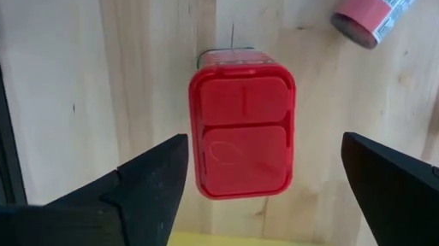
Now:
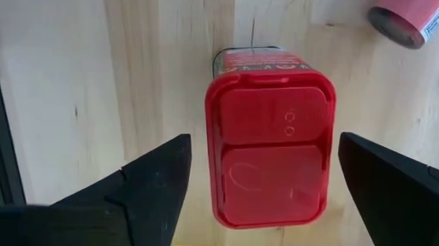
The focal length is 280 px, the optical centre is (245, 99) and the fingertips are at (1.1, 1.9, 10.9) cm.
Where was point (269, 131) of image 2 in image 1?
[241, 114]
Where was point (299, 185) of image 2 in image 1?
[268, 160]
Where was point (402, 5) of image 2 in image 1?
[358, 12]
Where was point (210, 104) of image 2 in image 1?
[192, 93]
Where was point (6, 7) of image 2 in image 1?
[11, 13]
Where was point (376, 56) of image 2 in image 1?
[341, 56]
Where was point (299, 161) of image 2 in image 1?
[266, 139]
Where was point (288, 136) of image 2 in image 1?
[257, 118]
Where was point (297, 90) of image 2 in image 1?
[263, 80]
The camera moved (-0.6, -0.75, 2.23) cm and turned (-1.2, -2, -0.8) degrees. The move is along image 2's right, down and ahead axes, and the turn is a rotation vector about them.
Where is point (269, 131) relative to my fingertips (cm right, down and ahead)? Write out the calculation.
Match in image 1: (241, 114)
Lens distortion: small
With the camera's turn undone = (241, 114) rotated by (1.2, 2, 0.8) degrees = (251, 108)
Shift in y = 108 - 131 = -23 px
Pixels from centre = 108 - 99 = 9 px
Depth = (focal length · move down - pixels from centre · move ahead) / shift = (280 · (-0.75) - 9 · 2.23) / (-23) = (-210 - 20.07) / (-23) = -230.07 / (-23) = 10.0 cm
Right of the camera = (x - centre x) · depth / focal length = (269 - 245) · 10.0 / 280 = 0.9 cm
Down from the camera = (y - centre y) · depth / focal length = (131 - 99) · 10.0 / 280 = 1.1 cm
Offset = (right, down, depth) - fingertips = (0.9, 1.1, 10.0) - (1.1, 1.9, 10.9) = (-0.2, -0.8, -0.9) cm
Is that point where the fingertips would close? maybe
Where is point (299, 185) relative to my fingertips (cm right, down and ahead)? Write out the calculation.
Match in image 1: (268, 160)
Lens distortion: small
With the camera's turn undone = (268, 160) rotated by (1.2, 2, 0.8) degrees = (277, 154)
Shift in y = 154 - 185 = -31 px
Pixels from centre = 154 - 99 = 55 px
Depth = (focal length · move down - pixels from centre · move ahead) / shift = (280 · (-0.75) - 55 · 2.23) / (-31) = (-210 - 122.65) / (-31) = -332.65 / (-31) = 10.7 cm
Right of the camera = (x - centre x) · depth / focal length = (299 - 245) · 10.7 / 280 = 2.1 cm
Down from the camera = (y - centre y) · depth / focal length = (185 - 99) · 10.7 / 280 = 3.3 cm
Offset = (right, down, depth) - fingertips = (2.1, 3.3, 10.7) - (1.1, 1.9, 10.9) = (1.0, 1.4, -0.2) cm
Is that point where the fingertips would close? maybe
